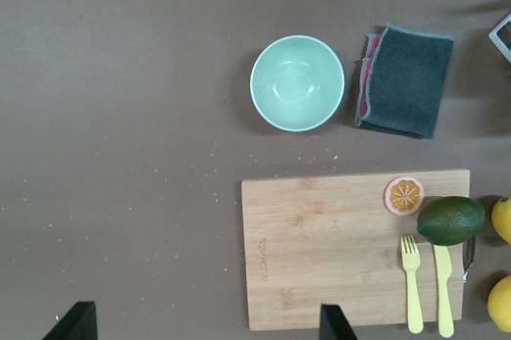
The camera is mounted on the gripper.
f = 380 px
Only counting the approach direction, the cutting board seen at (332, 242) is forward of the fingertip plane by 38.9cm.
Relative to the gripper, the cutting board seen at (332, 242) is on the right.
